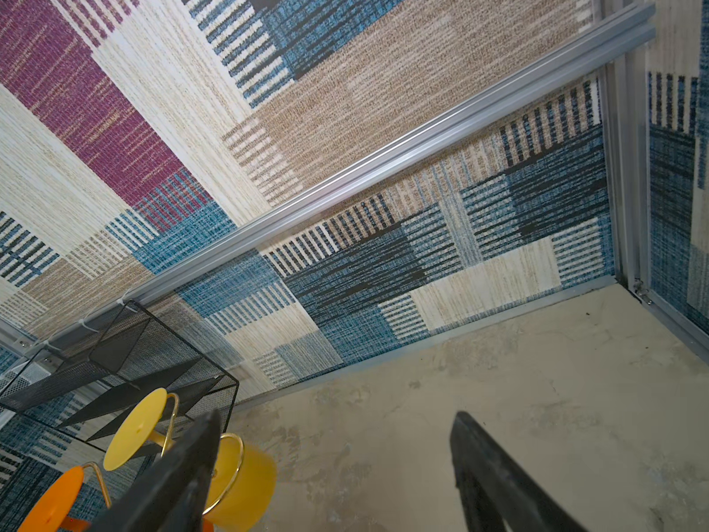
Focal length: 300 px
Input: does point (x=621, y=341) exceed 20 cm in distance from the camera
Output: Yes.
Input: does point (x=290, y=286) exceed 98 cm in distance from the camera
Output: No.
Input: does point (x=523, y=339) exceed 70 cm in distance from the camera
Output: No.
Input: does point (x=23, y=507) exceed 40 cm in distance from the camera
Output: Yes.
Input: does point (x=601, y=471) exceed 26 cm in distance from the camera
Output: Yes.
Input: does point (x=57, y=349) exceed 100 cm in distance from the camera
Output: No.
